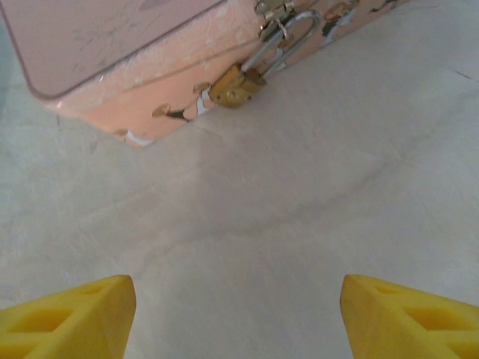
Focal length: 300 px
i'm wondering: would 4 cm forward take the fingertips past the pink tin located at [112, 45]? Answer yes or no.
No.
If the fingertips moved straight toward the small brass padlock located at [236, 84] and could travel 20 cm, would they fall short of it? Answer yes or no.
No.
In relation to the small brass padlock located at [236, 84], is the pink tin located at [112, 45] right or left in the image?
Left.
